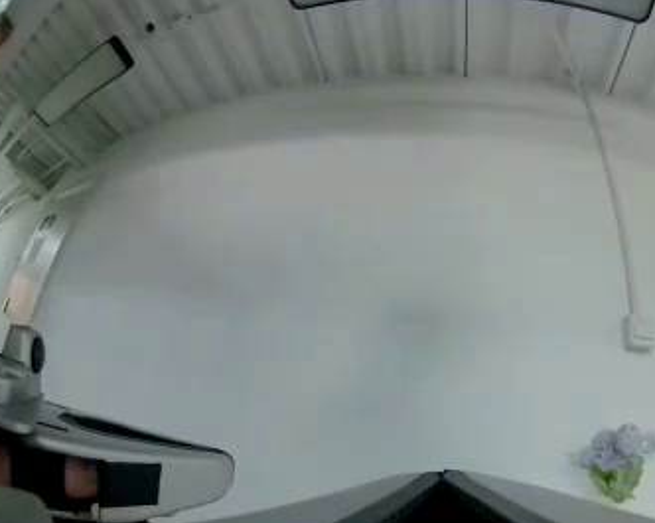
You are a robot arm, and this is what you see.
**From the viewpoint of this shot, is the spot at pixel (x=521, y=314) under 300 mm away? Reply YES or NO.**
NO.

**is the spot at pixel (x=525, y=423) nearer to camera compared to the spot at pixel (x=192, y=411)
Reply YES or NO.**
YES.

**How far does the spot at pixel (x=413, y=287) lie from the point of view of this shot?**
780 mm.

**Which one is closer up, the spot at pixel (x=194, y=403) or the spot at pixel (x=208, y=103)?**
The spot at pixel (x=194, y=403).

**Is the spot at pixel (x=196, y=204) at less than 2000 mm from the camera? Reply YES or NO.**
YES.

